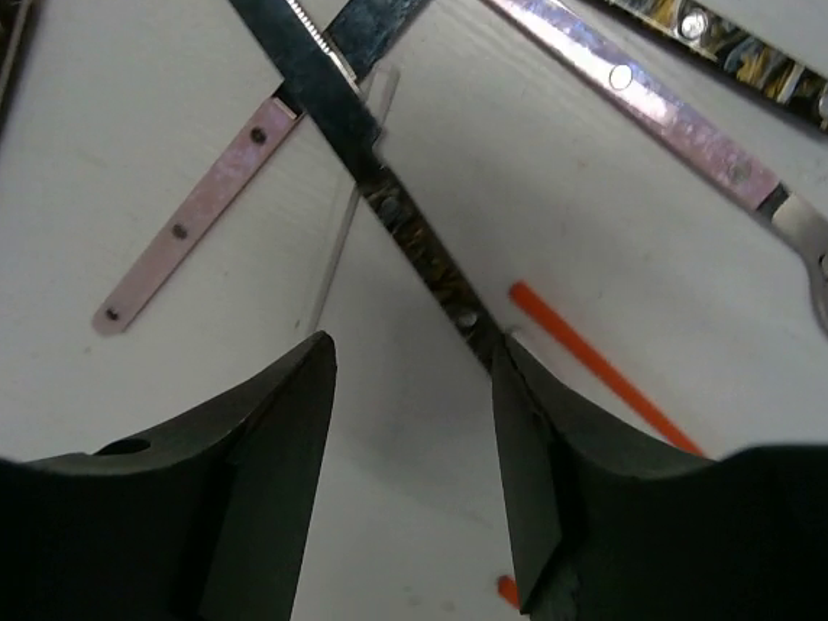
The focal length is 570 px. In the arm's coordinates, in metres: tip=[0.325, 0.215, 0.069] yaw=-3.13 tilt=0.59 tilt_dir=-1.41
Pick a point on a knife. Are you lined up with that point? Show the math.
Knife: pixel (736, 52)
Spot straight below the gripper: (433, 286)
Offset right in the picture ≈ 0.086 m
Offset up in the picture ≈ 0.076 m
Picture right, in the arm's axes = (cos(yaw), sin(yaw)) = (cos(-3.13), sin(-3.13)) = (-1.000, -0.012)
Picture up, in the arm's axes = (-sin(yaw), cos(yaw)) = (0.012, -1.000)
Move = offset right × picture right + offset up × picture up = 0.086 × (-1.000, -0.012) + 0.076 × (0.012, -1.000) = (-0.085, -0.077) m
Target = tip + move = (0.325, 0.215) + (-0.085, -0.077) = (0.240, 0.138) m
Distance to move = √((-0.085)² + (-0.077)²) = 0.115 m
Lined up (within 0.02 m)? 0.115 ≥ 0.02, so no
